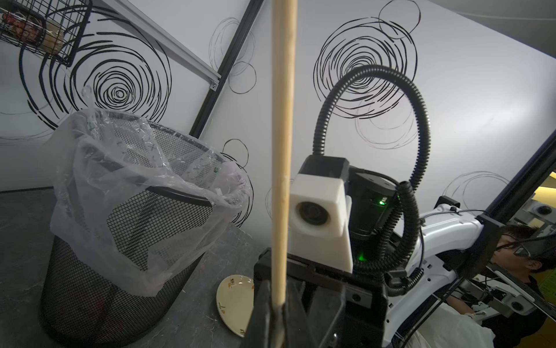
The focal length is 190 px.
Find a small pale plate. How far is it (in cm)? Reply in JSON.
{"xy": [236, 288], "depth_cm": 49.2}
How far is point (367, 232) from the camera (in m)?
0.196
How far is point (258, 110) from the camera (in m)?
0.758
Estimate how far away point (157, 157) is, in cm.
35.2
